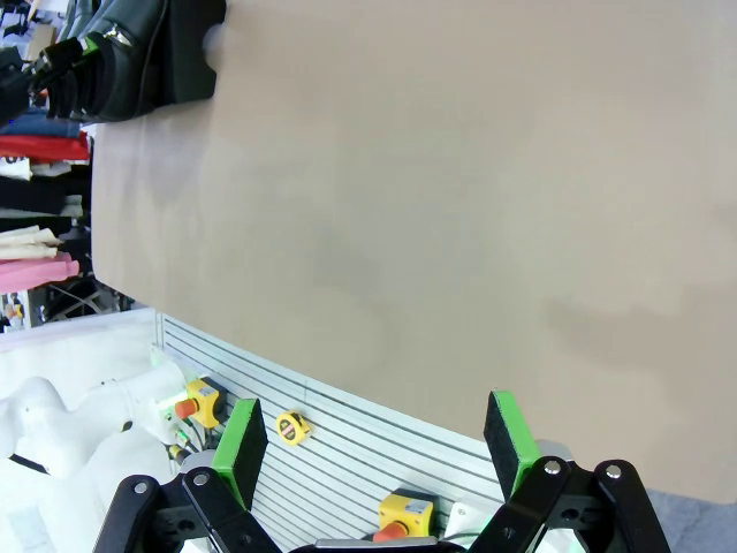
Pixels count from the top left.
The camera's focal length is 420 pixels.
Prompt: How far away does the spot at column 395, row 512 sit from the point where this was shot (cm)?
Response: 53.5

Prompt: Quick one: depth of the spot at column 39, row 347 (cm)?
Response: 143.2

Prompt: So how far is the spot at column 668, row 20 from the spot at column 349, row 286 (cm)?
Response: 39.6

